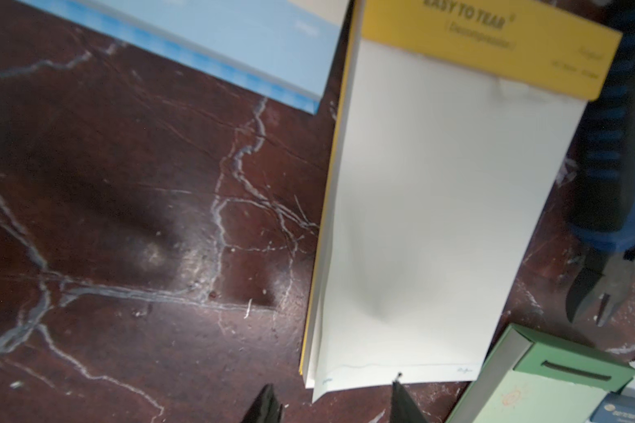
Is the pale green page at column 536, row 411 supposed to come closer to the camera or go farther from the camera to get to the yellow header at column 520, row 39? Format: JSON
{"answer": "closer"}
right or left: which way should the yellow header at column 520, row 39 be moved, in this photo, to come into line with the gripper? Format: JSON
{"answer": "left"}
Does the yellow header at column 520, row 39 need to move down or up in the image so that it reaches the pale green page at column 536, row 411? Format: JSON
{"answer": "down"}
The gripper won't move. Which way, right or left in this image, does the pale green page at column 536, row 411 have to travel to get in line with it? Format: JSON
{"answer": "left"}
